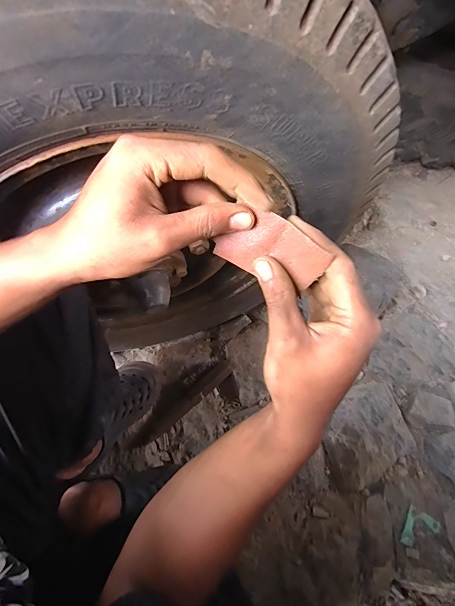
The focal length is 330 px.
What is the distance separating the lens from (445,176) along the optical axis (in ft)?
3.372

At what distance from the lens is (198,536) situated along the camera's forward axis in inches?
11.24

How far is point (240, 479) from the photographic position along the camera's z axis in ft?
0.882

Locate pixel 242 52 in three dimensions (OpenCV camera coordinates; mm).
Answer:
(10, -173, 228)

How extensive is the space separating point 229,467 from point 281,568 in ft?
1.619

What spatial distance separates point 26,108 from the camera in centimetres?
21.8

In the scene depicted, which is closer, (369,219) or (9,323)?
(9,323)

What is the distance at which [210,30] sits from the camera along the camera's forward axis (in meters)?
0.211

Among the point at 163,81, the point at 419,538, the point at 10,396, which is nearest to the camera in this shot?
the point at 163,81

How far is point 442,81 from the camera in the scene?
2.735ft

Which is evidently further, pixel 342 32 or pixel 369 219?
pixel 369 219

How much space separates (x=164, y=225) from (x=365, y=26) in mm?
228

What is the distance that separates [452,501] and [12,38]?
907 mm

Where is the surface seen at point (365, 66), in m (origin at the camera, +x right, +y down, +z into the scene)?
(0.119, -0.203, 0.284)

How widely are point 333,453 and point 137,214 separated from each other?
0.674m

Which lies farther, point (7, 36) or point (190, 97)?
point (190, 97)

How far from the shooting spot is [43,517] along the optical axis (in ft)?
1.518

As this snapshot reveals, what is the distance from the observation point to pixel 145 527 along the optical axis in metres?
0.323

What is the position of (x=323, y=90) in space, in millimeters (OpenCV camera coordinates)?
(80, -179, 277)

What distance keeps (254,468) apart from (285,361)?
9.8cm

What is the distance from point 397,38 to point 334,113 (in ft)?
1.681

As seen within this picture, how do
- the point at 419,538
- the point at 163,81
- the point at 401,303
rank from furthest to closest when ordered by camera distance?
the point at 401,303
the point at 419,538
the point at 163,81

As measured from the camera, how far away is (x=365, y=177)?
1.381 feet
